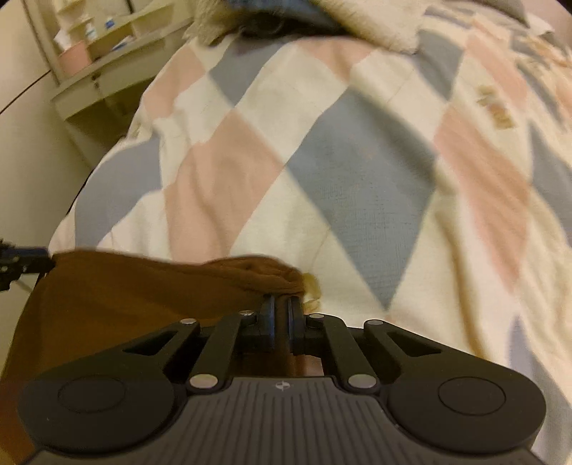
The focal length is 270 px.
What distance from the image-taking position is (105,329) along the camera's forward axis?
0.135 meters

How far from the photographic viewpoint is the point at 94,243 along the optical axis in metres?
0.212

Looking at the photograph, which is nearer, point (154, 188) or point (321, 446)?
point (321, 446)

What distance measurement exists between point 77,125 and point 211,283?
1.177 metres

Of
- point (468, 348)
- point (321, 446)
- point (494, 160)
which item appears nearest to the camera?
point (321, 446)

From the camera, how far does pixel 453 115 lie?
0.789 ft

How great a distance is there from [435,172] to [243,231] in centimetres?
16.7

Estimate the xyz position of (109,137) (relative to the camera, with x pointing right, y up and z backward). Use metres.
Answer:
(-0.850, 0.513, -1.005)

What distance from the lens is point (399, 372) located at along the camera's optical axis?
60 mm

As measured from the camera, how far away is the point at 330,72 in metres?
0.269

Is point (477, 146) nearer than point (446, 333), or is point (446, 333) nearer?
point (446, 333)

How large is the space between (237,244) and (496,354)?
0.211m

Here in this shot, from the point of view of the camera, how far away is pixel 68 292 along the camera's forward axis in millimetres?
146

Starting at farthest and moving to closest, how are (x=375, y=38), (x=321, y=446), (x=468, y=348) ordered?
1. (x=375, y=38)
2. (x=468, y=348)
3. (x=321, y=446)

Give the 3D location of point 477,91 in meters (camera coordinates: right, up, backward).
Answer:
(0.253, 0.202, -0.241)

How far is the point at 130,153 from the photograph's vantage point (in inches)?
11.14

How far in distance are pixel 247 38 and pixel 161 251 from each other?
0.359 meters

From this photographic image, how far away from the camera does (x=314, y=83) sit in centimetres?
26.7

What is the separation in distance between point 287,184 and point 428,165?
12.4cm

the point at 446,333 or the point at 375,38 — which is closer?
the point at 446,333

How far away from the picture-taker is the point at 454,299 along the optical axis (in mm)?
157

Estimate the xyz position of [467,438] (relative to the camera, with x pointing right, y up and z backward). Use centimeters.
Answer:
(3.6, -3.8, -3.2)

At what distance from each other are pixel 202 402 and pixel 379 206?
18.4 centimetres
